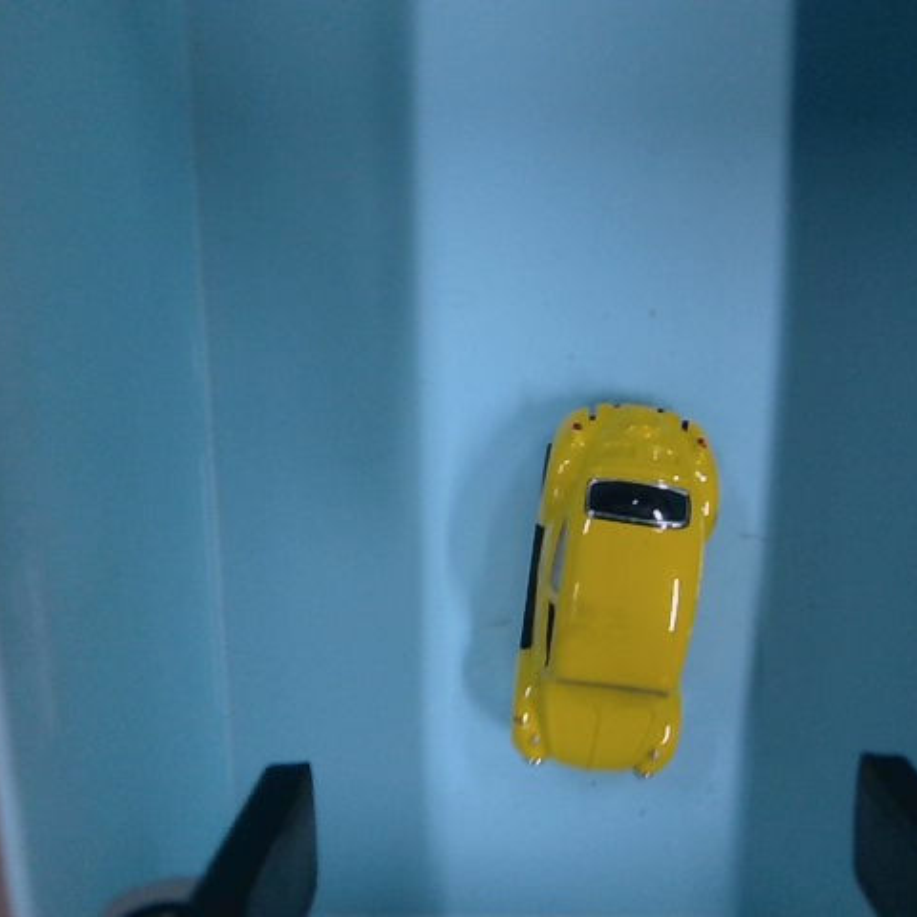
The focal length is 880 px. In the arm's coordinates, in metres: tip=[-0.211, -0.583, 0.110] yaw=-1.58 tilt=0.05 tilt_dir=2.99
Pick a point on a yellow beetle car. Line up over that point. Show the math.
Yellow beetle car: at (631, 472)
Spot straight below the gripper: (565, 654)
Gap right in the picture ~ 0.018 m
Gap up in the picture ~ 0.046 m
Picture right, in the arm's axes = (cos(yaw), sin(yaw)) = (cos(-1.58), sin(-1.58)) = (-0.009, -1.000)
Picture up, in the arm's axes = (-sin(yaw), cos(yaw)) = (1.000, -0.009)
Move = gap right * picture right + gap up * picture up = 0.018 * (-0.009, -1.000) + 0.046 * (1.000, -0.009) = (0.046, -0.018) m
Target = tip + move = (-0.211, -0.583) + (0.046, -0.018) = (-0.165, -0.601) m
Length of the move = sqrt(0.046**2 + (-0.018)**2) = 0.049 m
Already lined up (within 0.02 m)? 0.049 >= 0.02, so no
